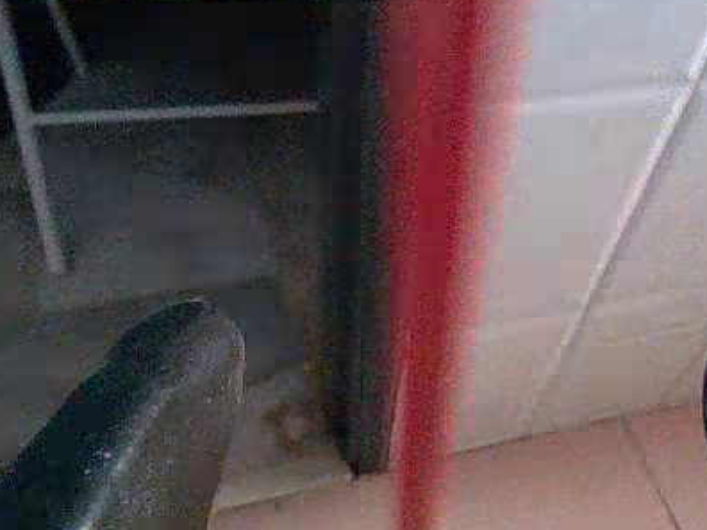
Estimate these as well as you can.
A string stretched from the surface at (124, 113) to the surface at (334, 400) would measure 16.4 inches.
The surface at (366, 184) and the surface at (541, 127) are 4.6 inches apart.
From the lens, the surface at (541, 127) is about 16.6 inches away.
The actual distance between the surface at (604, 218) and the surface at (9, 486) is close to 19.5 inches.
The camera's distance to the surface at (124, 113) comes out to 34.5 inches.
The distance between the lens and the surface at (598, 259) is 21.8 inches.
